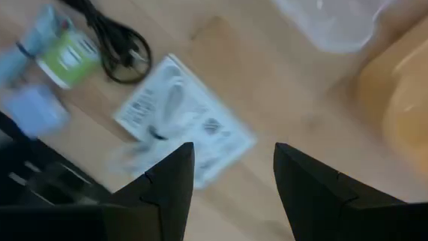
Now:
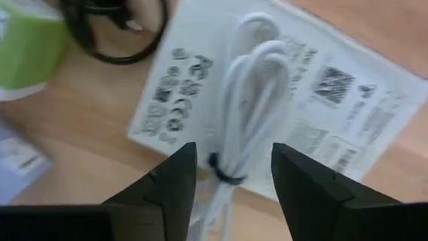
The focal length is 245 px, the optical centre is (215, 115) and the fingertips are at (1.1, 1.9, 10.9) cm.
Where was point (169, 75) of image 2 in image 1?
[141, 98]
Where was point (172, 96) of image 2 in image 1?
[140, 107]
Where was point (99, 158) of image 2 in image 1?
[95, 123]
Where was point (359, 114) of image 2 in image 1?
[220, 143]
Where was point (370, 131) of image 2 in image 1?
[224, 151]
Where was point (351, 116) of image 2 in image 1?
[216, 143]
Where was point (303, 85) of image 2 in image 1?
[198, 122]
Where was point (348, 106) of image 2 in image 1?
[216, 138]
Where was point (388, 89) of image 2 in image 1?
[236, 136]
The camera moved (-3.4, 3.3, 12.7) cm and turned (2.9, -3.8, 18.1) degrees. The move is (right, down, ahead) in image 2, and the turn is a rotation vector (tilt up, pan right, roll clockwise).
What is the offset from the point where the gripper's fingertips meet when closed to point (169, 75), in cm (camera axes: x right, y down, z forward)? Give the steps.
Same point in image 1: (141, 98)
Lens distortion: small
With the camera's turn undone = (141, 98) rotated by (-2.9, 3.8, -18.1) degrees = (158, 131)
Disparity in y = 131 - 75 = 56 px
Pixels from centre = 131 - 115 = 16 px
Depth = (focal length * move down - pixels from centre * move ahead) / disparity = (245 * 3.3 - 16 * 12.7) / 56 = (808.5 - 203.2) / 56 = 605.3 / 56 = 10.8 cm
Right of the camera = (x - centre x) * depth / focal length = (169 - 215) * 10.8 / 245 = -2.0 cm
Down from the camera = (y - centre y) * depth / focal length = (75 - 115) * 10.8 / 245 = -1.8 cm
Offset = (right, down, depth) - fingertips = (-2.0, -1.8, 10.8) - (1.1, 1.9, 10.9) = (-3.1, -3.7, -0.1) cm
Between the fingers? no
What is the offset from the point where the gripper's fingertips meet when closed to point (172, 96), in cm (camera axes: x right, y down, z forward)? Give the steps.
Same point in image 1: (140, 107)
Lens distortion: small
With the camera's turn undone = (140, 107) rotated by (-2.9, 3.8, -18.1) degrees = (160, 140)
Disparity in y = 140 - 96 = 44 px
Pixels from centre = 140 - 115 = 25 px
Depth = (focal length * move down - pixels from centre * move ahead) / disparity = (245 * 3.3 - 25 * 12.7) / 44 = (808.5 - 317.5) / 44 = 491 / 44 = 11.2 cm
Right of the camera = (x - centre x) * depth / focal length = (172 - 215) * 11.2 / 245 = -2.0 cm
Down from the camera = (y - centre y) * depth / focal length = (96 - 115) * 11.2 / 245 = -0.9 cm
Offset = (right, down, depth) - fingertips = (-2.0, -0.9, 11.2) - (1.1, 1.9, 10.9) = (-3.1, -2.8, 0.3) cm
Between the fingers? no
